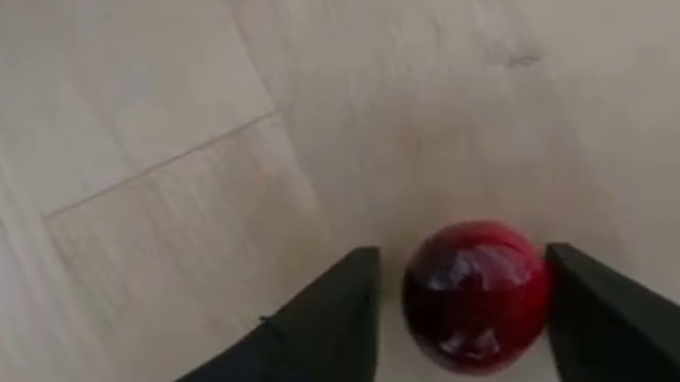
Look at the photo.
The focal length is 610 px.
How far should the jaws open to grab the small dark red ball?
0.9 in
